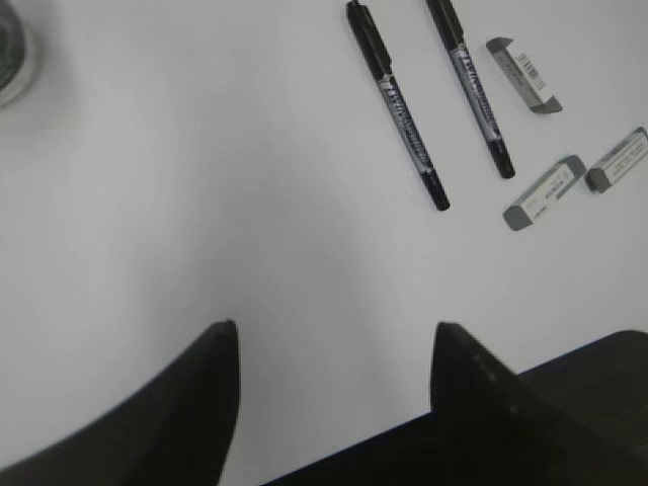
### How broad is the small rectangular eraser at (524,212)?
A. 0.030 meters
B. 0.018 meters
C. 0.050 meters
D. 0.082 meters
B

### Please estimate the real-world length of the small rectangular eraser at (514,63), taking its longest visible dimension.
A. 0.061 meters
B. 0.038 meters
A

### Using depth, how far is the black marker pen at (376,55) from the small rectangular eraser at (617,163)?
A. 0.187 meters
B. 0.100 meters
A

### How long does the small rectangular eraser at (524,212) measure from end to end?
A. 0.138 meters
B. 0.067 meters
B

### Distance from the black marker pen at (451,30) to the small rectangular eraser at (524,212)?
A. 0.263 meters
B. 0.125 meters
B

